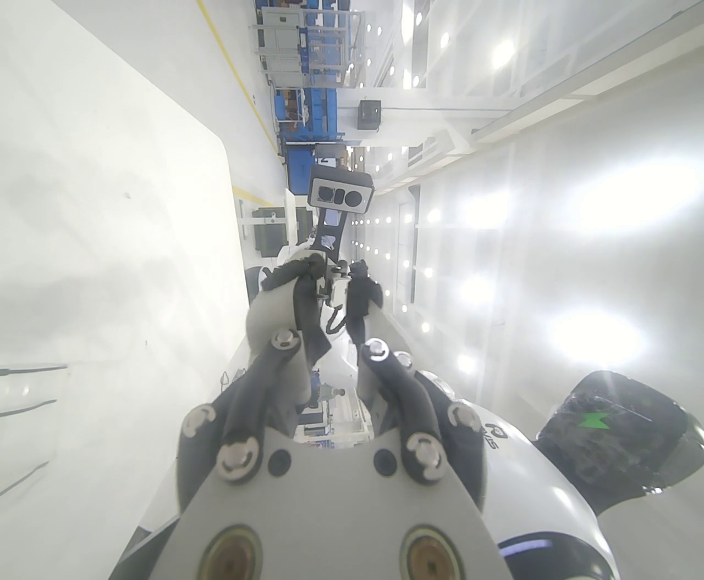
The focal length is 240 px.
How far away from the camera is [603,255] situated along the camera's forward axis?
11.187 ft

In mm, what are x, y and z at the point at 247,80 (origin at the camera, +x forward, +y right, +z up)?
(3325, -1229, 2809)

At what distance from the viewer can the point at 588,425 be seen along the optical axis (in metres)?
0.46

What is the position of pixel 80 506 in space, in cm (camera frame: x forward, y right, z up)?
(25.2, -26.5, -22.4)

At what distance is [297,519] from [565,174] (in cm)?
546.1

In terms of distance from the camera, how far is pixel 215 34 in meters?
2.34

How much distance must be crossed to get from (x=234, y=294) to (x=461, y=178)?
6.14 meters

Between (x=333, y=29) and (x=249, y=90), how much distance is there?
6.368 ft

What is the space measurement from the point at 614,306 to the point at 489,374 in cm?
230.3

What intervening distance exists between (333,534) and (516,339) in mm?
5535

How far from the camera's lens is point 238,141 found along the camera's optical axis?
2897 mm

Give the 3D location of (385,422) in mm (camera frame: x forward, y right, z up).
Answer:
(78, 15, -43)

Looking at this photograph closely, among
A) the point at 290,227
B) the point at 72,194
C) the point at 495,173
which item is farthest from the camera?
the point at 495,173

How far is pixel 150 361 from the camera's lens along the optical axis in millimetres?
366

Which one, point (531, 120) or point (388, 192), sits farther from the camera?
point (388, 192)

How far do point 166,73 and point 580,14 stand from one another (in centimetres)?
546.1

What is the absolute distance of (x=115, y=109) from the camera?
32.2cm

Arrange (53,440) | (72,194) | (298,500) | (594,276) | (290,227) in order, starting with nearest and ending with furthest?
(298,500) → (53,440) → (72,194) → (290,227) → (594,276)

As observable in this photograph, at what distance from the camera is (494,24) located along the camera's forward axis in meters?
4.11

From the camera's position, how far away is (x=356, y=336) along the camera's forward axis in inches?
4.27

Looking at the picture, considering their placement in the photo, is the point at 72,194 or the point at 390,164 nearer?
the point at 72,194

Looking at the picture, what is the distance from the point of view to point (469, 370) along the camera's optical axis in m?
5.33

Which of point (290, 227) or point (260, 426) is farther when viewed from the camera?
point (290, 227)
